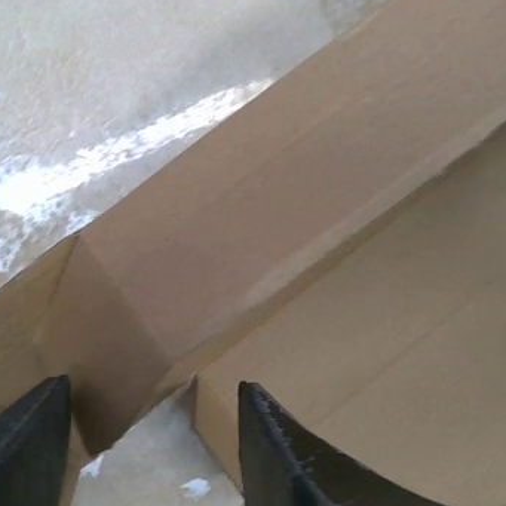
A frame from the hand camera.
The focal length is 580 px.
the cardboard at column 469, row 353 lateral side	Right.
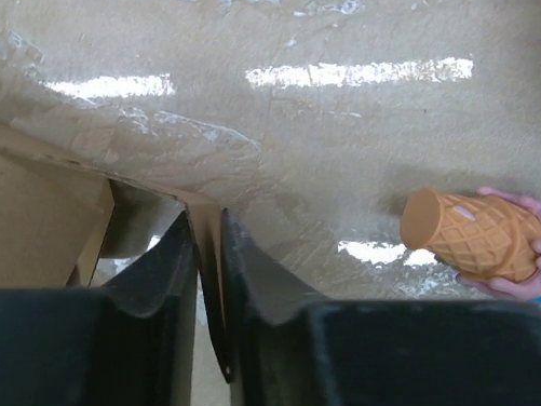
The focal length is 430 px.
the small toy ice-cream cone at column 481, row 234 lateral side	Right.
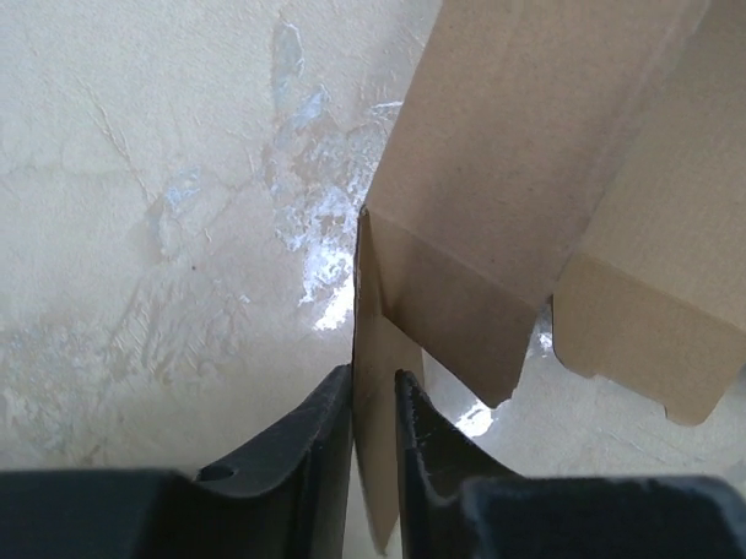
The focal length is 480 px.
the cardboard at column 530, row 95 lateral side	Right.
